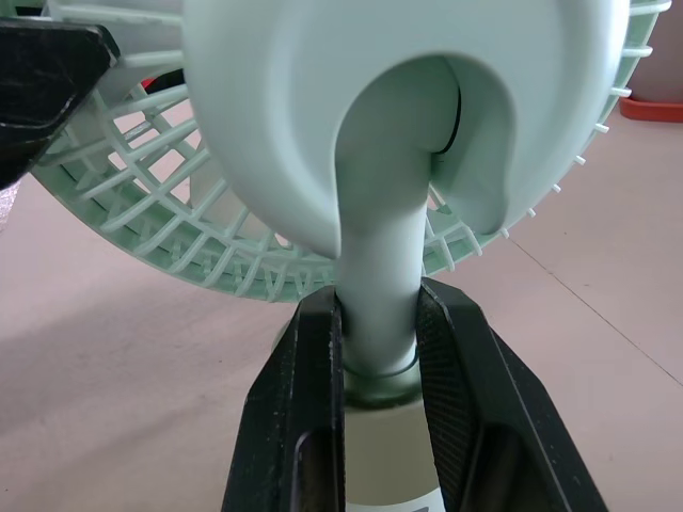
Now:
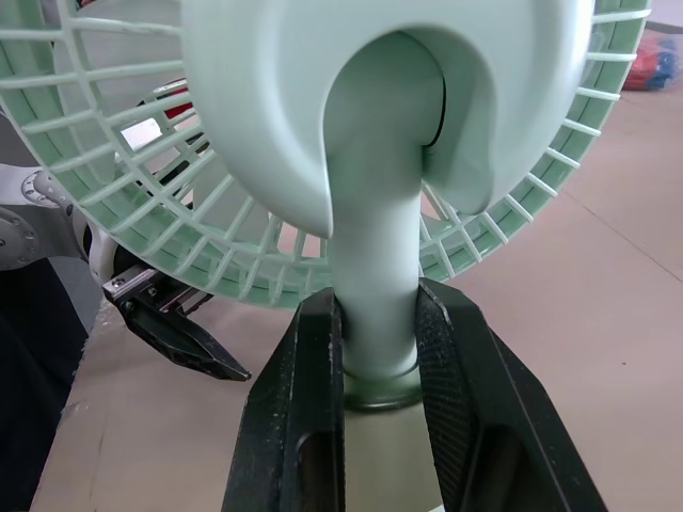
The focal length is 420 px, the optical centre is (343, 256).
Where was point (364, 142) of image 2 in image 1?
moved
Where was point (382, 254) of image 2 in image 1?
moved
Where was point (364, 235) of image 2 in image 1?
moved
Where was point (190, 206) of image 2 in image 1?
moved
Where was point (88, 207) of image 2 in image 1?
moved
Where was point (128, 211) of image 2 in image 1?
moved
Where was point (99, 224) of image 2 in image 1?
moved
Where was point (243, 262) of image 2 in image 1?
moved
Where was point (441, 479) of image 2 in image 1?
on the gripper
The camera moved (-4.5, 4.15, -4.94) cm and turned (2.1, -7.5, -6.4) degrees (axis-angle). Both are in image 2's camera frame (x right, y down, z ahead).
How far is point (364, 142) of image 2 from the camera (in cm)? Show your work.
Match in image 1: it moved, so can't triangulate
Estimated depth ≈ 6.4 cm
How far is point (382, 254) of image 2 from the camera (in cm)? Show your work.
Match in image 1: it moved, so can't triangulate
Estimated depth ≈ 7.7 cm
